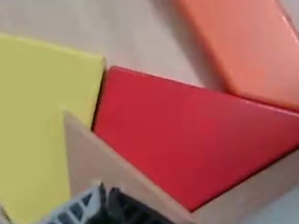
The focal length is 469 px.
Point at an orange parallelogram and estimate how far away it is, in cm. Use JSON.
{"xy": [243, 36], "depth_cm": 13.6}
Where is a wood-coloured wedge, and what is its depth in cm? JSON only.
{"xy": [114, 171], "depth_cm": 13.5}
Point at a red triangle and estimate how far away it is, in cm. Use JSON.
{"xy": [201, 134], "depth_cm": 13.7}
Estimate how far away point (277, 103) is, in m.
0.137
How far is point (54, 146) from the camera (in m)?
0.137
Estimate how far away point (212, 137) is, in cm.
13.7
